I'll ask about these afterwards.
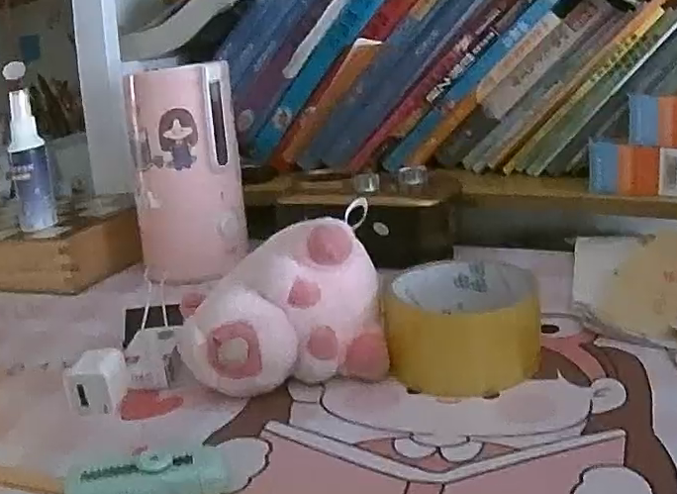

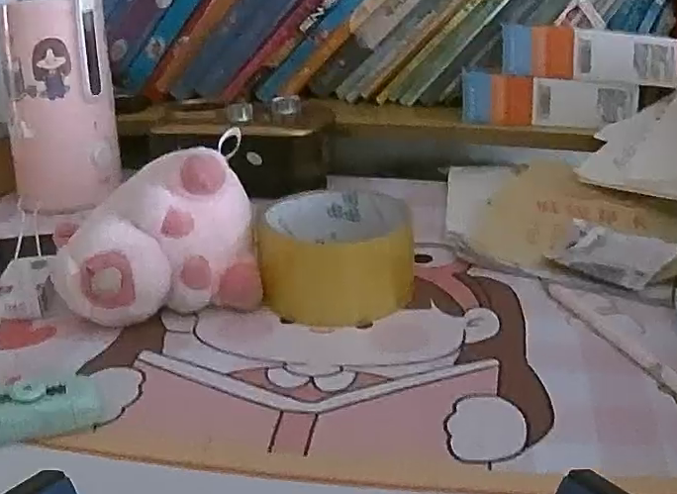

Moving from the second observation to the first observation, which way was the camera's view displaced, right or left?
left
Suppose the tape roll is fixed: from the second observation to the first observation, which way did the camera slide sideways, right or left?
left
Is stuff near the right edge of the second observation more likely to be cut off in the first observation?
yes
